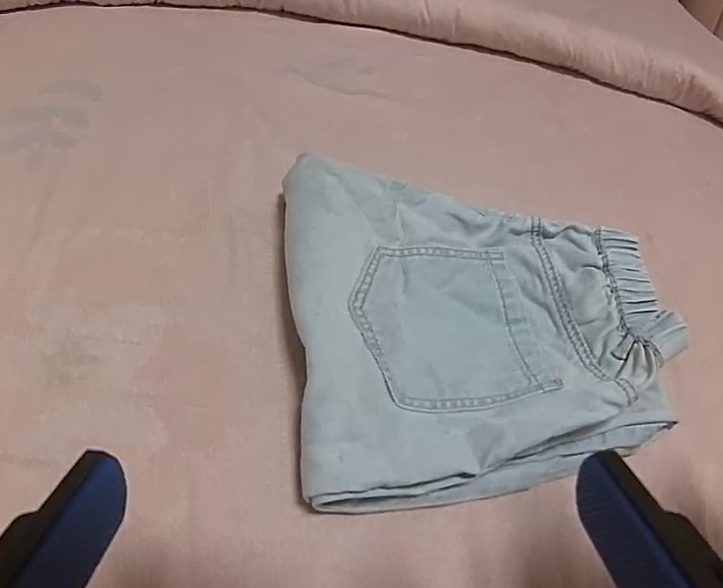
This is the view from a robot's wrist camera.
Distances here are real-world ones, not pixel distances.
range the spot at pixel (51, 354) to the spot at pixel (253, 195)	176 mm.
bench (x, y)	Can't see any bench.
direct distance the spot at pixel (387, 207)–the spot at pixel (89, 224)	194 mm.
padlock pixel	Not in the image.
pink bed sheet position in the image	(4, 273)
